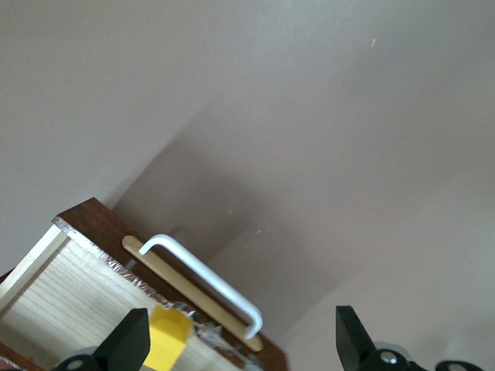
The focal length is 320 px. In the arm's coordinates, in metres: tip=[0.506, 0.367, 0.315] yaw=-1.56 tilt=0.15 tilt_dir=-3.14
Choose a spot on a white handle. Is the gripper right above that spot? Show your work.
White handle: pixel (165, 241)
Where the gripper would land: (254, 180)
Offset right in the image: about -0.093 m
Offset up in the image: about -0.032 m
Image right, in the arm's axes = (cos(yaw), sin(yaw)) = (cos(-1.56), sin(-1.56)) = (0.011, -1.000)
Image up, in the arm's axes = (-sin(yaw), cos(yaw)) = (1.000, 0.011)
Move = offset right * image right + offset up * image up = -0.093 * (0.011, -1.000) + (-0.032) * (1.000, 0.011) = (-0.033, 0.093) m
Target = tip + move = (0.506, 0.367) + (-0.033, 0.093) = (0.473, 0.460) m
Distance to move = sqrt((-0.033)^2 + 0.093^2) = 0.099 m
Lined up (within 0.02 m)? 0.099 >= 0.02, so no
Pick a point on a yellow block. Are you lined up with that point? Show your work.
Yellow block: pixel (170, 327)
Where the gripper would land: (254, 180)
Offset right in the image: about -0.094 m
Offset up in the image: about -0.131 m
Image right, in the arm's axes = (cos(yaw), sin(yaw)) = (cos(-1.56), sin(-1.56)) = (0.011, -1.000)
Image up, in the arm's axes = (-sin(yaw), cos(yaw)) = (1.000, 0.011)
Move = offset right * image right + offset up * image up = -0.094 * (0.011, -1.000) + (-0.131) * (1.000, 0.011) = (-0.132, 0.093) m
Target = tip + move = (0.506, 0.367) + (-0.132, 0.093) = (0.374, 0.460) m
Distance to move = sqrt((-0.132)^2 + 0.093^2) = 0.161 m
Lined up (within 0.02 m)? 0.161 >= 0.02, so no
